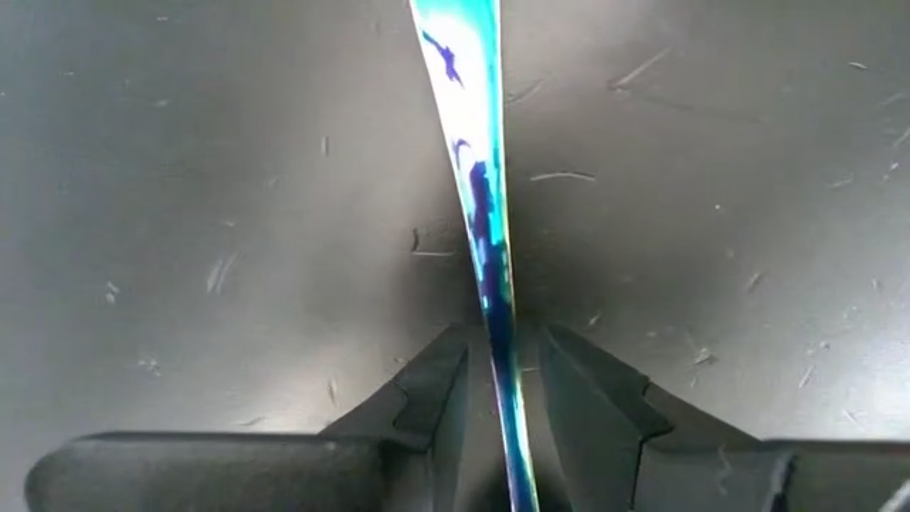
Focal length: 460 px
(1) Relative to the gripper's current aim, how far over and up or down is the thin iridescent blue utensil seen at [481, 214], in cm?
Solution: left by 0.5 / up by 2.8
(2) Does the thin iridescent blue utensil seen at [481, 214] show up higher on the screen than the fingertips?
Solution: yes
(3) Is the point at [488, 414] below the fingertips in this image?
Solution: yes
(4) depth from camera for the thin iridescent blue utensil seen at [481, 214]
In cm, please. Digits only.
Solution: 11.2
